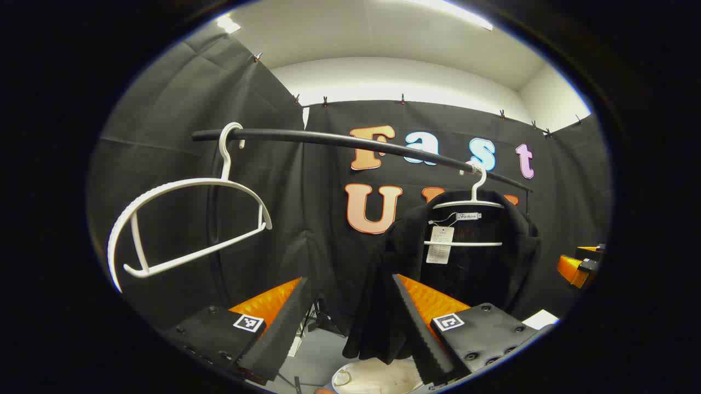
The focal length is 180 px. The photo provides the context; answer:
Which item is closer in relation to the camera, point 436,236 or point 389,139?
point 436,236

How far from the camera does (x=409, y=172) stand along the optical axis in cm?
100.9

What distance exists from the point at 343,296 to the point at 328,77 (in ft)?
7.121

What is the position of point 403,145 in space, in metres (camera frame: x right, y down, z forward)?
(0.341, -0.392, 1.042)

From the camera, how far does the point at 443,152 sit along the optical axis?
0.959 m

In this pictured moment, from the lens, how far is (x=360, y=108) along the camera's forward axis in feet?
3.822

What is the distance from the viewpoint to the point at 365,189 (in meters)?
1.081

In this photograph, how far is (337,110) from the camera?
3.972 feet

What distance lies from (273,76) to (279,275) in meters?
1.337

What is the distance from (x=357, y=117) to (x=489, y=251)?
4.021 feet

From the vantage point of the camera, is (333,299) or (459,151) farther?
(333,299)

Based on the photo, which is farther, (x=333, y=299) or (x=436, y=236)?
(x=333, y=299)

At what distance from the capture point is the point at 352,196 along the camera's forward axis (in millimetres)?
1110

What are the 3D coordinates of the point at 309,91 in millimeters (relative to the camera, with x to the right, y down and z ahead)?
(-383, -1136, 1311)

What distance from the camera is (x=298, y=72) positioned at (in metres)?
1.342

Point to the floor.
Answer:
(315,355)

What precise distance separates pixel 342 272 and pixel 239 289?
2.406 ft

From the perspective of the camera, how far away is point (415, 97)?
1070mm
